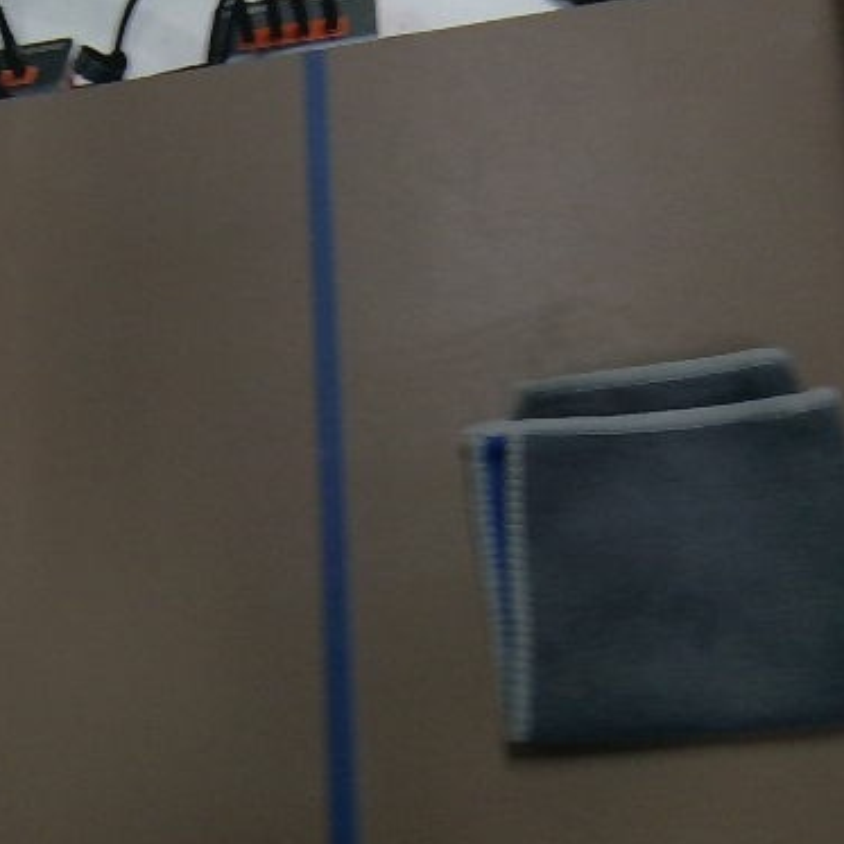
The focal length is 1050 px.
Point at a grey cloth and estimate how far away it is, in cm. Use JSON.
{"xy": [679, 589], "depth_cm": 35.8}
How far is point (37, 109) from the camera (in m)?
0.474
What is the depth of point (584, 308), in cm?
40.2
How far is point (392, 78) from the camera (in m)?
0.445
